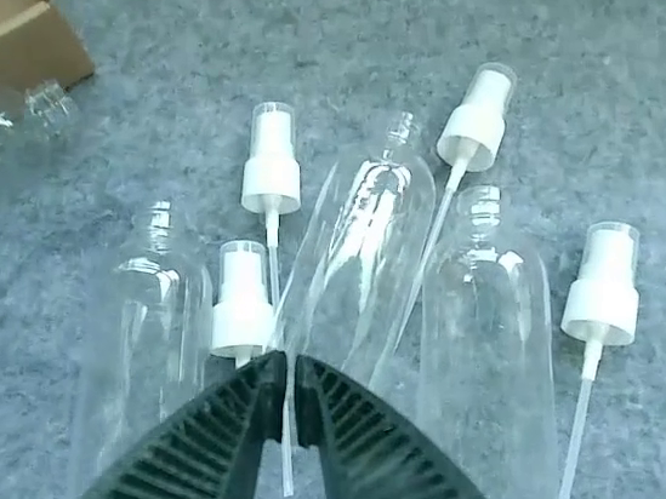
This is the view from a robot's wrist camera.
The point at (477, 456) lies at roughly 19 centimetres from the camera.
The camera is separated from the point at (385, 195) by 22 centimetres.
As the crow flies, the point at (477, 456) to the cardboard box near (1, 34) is 23 centimetres.
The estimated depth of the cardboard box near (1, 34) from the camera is 21 centimetres.
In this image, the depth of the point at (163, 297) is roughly 21 centimetres.
